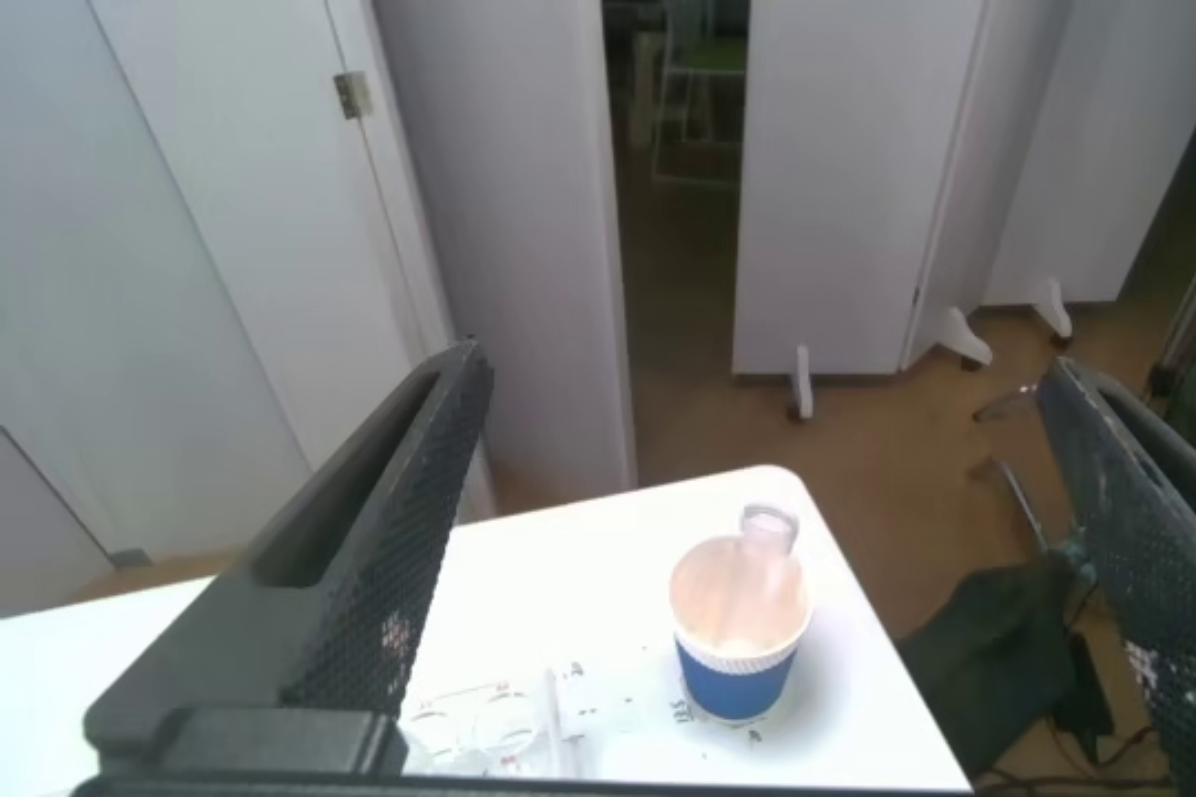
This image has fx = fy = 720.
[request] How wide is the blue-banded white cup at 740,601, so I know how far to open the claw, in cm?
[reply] Roughly 6.6 centimeters.
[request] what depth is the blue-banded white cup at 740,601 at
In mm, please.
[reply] Somewhere near 370 millimeters.
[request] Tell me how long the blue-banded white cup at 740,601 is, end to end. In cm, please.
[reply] Maybe 9.8 centimeters.
